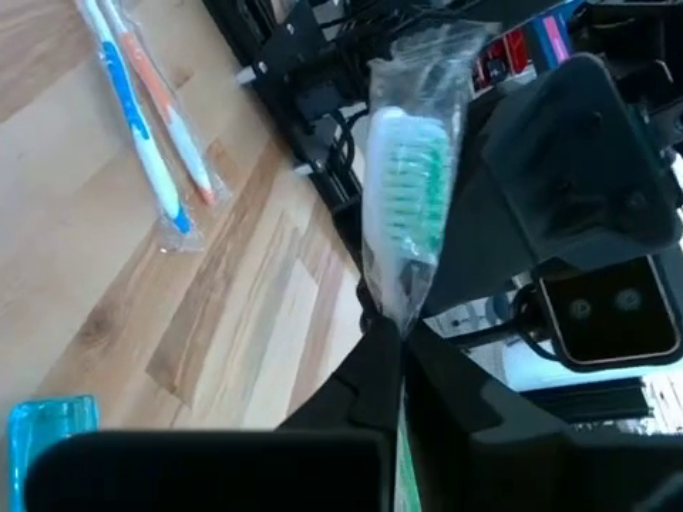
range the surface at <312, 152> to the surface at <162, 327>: 258 mm.
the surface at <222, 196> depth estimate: 357 mm.
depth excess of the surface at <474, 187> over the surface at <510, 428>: 63 mm.
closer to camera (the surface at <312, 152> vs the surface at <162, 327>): The surface at <162, 327>.
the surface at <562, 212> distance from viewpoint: 126 mm.
